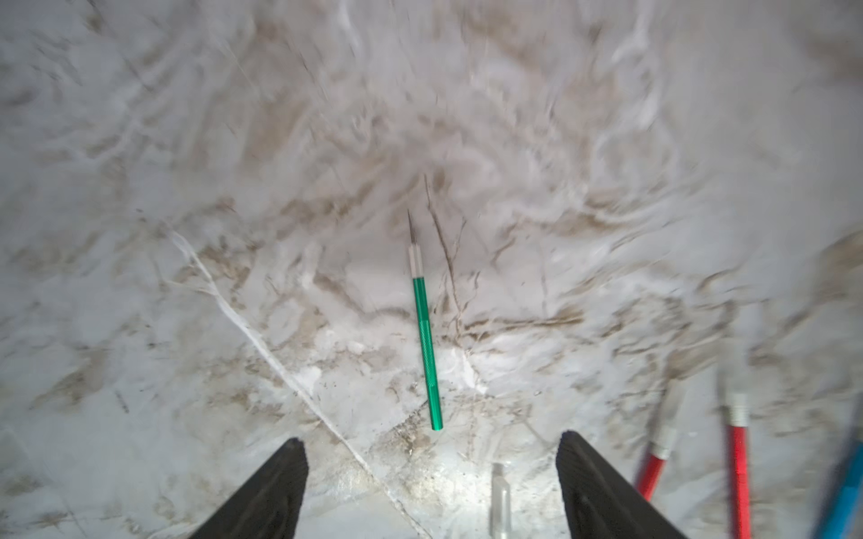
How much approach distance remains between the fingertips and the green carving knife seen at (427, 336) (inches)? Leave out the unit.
3.9
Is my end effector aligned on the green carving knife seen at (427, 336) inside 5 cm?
Yep.
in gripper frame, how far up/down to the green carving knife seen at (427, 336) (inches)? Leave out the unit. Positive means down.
1.3
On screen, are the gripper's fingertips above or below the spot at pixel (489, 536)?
Above.
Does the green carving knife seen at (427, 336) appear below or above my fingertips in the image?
Above.
